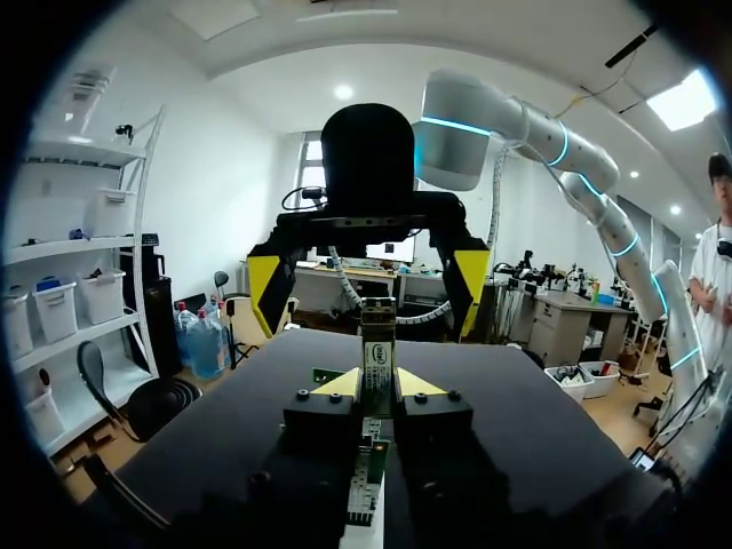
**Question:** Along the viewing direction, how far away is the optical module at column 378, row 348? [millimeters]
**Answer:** 105 millimeters

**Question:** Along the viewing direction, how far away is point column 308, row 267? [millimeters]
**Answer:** 2510 millimeters

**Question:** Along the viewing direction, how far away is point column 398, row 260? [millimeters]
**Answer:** 2756 millimeters

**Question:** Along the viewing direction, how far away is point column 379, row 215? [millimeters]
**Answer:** 170 millimeters

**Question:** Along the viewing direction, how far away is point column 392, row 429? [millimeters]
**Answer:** 301 millimeters

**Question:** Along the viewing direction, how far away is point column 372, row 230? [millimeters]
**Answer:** 173 millimeters

